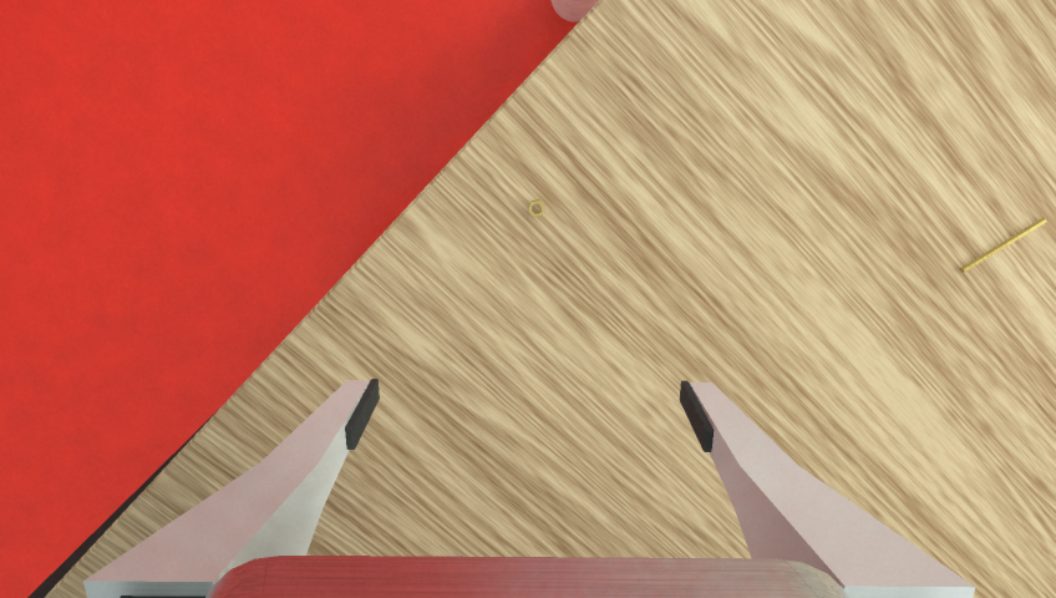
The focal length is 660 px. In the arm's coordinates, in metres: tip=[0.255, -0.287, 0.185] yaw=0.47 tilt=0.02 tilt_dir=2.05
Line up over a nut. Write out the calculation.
Nut: at (534, 213)
Going straight down, the gripper lands at: (530, 207)
Error right in the image ~ 0.003 m
Error up in the image ~ -0.005 m
Image right, in the arm's axes = (cos(yaw), sin(yaw)) = (cos(0.47), sin(0.47)) = (0.892, 0.453)
Image up, in the arm's axes = (-sin(yaw), cos(yaw)) = (-0.453, 0.892)
Move = error right * image right + error up * image up = 0.003 * (0.892, 0.453) + (-0.005) * (-0.453, 0.892) = (0.005, -0.003) m
New position = tip + move = (0.255, -0.287) + (0.005, -0.003) = (0.260, -0.290) m
Length of the move = sqrt(0.005**2 + (-0.003)**2) = 0.006 m
Already lined up (within 0.02 m)? 0.006 < 0.02, so yes
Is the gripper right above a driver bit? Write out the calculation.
Driver bit: at (1003, 244)
Going straight down, the gripper lands at: (530, 207)
Error right in the image ~ 0.308 m
Error up in the image ~ -0.023 m
Image right, in the arm's axes = (cos(yaw), sin(yaw)) = (cos(0.47), sin(0.47)) = (0.892, 0.453)
Image up, in the arm's axes = (-sin(yaw), cos(yaw)) = (-0.453, 0.892)
Move = error right * image right + error up * image up = 0.308 * (0.892, 0.453) + (-0.023) * (-0.453, 0.892) = (0.285, 0.119) m
New position = tip + move = (0.255, -0.287) + (0.285, 0.119) = (0.540, -0.168) m
Length of the move = sqrt(0.285**2 + 0.119**2) = 0.309 m
Lined up (within 0.02 m)? 0.309 >= 0.02, so no
